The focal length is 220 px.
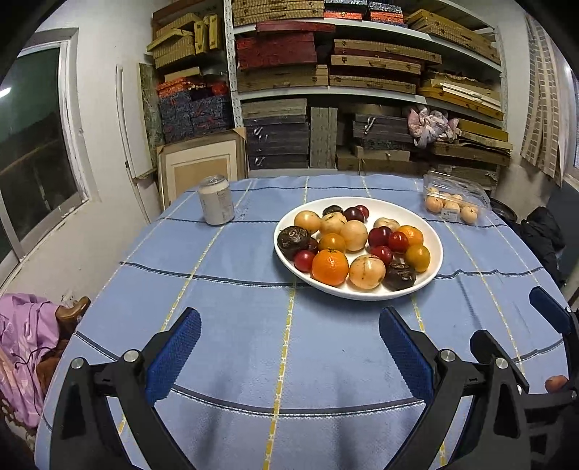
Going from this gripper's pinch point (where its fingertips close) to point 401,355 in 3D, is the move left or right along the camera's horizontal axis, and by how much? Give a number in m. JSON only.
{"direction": "right", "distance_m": 0.050}

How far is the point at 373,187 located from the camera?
0.549 m

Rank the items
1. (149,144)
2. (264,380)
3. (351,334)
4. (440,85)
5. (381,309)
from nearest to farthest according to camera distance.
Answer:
1. (264,380)
2. (351,334)
3. (381,309)
4. (440,85)
5. (149,144)

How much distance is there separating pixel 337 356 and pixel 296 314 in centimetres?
7.2

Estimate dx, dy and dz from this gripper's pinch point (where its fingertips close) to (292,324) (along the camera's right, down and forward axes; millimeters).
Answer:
(2, 54, 113)

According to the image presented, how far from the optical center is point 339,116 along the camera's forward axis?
4.006ft

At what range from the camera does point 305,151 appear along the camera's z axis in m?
1.291

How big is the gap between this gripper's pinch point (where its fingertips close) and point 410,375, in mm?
80

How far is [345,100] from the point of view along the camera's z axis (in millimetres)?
1135

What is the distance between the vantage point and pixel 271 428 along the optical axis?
147 millimetres

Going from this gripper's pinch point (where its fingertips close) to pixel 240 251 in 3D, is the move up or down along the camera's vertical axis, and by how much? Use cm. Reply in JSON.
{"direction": "up", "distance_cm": 2.5}

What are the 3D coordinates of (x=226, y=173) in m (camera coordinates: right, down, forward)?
(-0.390, -0.442, 1.262)

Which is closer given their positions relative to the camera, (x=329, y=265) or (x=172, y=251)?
(x=329, y=265)

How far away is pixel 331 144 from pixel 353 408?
4.478 feet

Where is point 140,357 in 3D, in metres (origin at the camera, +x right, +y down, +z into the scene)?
(-0.056, 0.042, 0.062)

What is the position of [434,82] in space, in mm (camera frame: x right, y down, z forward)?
(885, -1011, 872)

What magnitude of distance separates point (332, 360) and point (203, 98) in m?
1.686

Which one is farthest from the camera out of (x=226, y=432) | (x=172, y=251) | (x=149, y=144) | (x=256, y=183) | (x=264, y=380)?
(x=149, y=144)

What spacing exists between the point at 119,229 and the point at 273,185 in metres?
1.118

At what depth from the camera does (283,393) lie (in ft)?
0.580

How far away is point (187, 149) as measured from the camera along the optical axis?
122.0 centimetres

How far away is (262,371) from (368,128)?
53.28 inches

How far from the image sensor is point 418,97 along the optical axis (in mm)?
958

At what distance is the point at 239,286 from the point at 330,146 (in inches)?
48.21

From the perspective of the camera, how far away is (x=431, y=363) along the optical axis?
0.203 ft

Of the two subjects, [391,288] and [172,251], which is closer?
[391,288]

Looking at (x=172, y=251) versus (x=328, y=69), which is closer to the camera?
(x=172, y=251)
